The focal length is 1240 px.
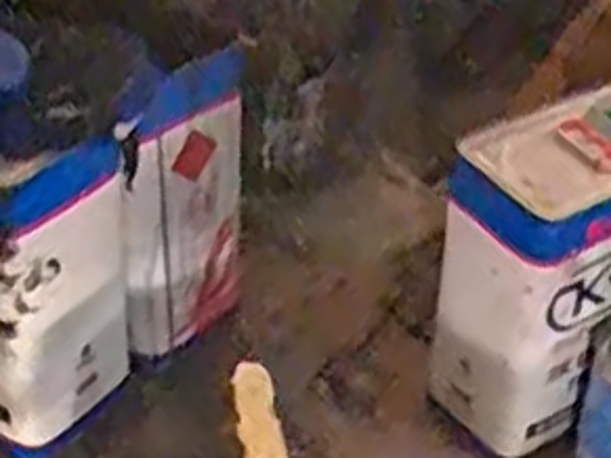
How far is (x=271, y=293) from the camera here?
97.4 cm

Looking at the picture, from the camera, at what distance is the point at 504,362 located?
0.858 m

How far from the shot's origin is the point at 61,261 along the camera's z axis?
75.9 centimetres

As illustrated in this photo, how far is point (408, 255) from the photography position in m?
1.062

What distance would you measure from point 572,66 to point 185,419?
0.513 m

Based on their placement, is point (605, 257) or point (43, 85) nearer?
point (43, 85)

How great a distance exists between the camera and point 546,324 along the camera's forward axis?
0.836 m

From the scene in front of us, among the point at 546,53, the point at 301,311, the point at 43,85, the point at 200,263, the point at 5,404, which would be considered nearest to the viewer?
the point at 43,85

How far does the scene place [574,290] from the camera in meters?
0.829

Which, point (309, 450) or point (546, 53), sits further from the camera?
point (546, 53)

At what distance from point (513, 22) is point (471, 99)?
3.15 inches

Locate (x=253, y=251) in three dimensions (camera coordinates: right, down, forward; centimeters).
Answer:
(-4.1, 1.7, 97.8)

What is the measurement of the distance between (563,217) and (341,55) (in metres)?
0.346

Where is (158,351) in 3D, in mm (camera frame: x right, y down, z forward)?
(-106, 89, 900)

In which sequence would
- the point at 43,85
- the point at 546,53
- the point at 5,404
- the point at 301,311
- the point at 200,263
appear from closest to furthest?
the point at 43,85 < the point at 5,404 < the point at 200,263 < the point at 301,311 < the point at 546,53

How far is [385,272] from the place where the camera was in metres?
1.046

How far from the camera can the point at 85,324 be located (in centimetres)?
80.9

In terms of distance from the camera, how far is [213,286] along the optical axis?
91.3cm

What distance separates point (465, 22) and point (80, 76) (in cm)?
46.1

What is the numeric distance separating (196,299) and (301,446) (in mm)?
136

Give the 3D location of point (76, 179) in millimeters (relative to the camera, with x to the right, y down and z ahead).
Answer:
(-135, -29, 737)

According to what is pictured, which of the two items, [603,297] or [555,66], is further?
[555,66]
